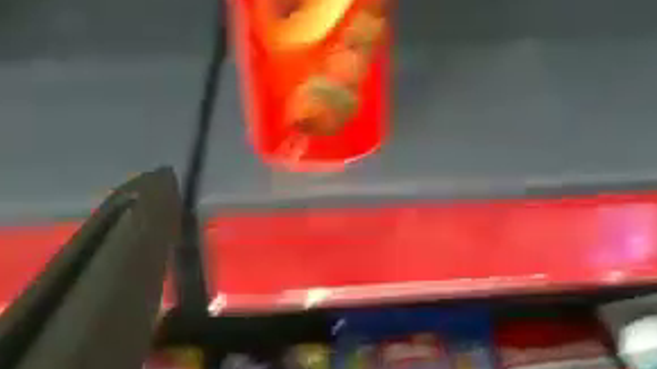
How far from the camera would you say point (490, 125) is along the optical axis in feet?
1.20

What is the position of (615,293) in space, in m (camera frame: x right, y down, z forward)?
(0.308, 0.117, 0.766)

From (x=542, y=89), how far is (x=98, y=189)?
227 mm

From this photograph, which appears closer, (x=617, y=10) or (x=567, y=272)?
(x=567, y=272)

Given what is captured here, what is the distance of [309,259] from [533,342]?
49.5cm

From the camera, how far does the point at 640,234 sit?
0.32 m

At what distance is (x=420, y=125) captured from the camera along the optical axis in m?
0.37

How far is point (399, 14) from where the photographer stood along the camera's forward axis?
0.48 metres

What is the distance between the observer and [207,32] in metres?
0.47

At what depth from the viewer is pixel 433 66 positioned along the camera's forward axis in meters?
0.42

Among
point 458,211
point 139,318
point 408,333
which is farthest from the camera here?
point 408,333

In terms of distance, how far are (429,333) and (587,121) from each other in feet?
1.35

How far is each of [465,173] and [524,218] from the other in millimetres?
35

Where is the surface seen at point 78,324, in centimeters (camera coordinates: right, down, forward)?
(-3.0, 1.7, 9.4)

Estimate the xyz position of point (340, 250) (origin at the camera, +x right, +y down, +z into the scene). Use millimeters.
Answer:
(6, 28, 320)

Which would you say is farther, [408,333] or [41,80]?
[408,333]

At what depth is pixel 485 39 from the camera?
445mm

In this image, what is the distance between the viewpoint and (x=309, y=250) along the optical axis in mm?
320

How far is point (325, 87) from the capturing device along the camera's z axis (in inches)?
12.49

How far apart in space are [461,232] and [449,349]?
0.43 m

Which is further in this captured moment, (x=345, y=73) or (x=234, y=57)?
(x=234, y=57)

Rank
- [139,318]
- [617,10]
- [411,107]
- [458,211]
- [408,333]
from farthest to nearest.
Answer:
[408,333], [617,10], [411,107], [458,211], [139,318]
